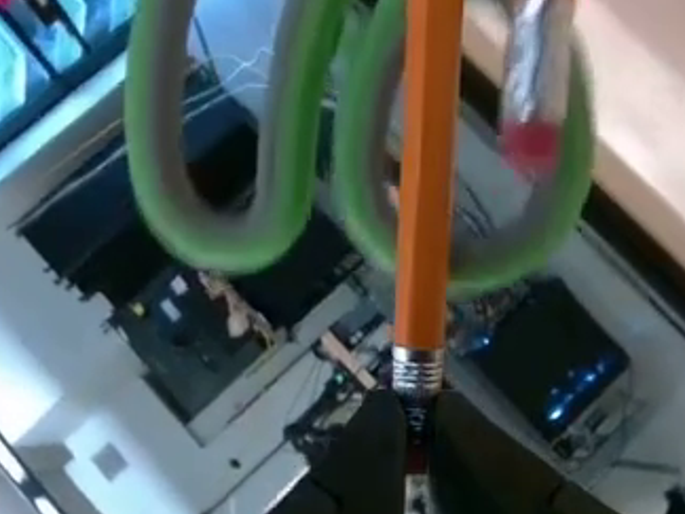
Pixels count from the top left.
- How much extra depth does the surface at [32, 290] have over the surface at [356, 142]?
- Taking the surface at [356, 142] as the reference, the surface at [32, 290] is farther away by 3.7 m.
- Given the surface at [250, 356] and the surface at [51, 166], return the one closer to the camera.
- Between the surface at [250, 356] and the surface at [51, 166], the one closer to the camera is the surface at [250, 356].
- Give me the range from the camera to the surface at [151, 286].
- The distance between the lens and the surface at [151, 286] is 3.3 m.
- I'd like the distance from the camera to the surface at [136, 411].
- The surface at [136, 411] appears at a camera distance of 3.6 m.
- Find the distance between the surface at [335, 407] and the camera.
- Relative to the camera, the surface at [335, 407] sits at a depth of 3.3 m.
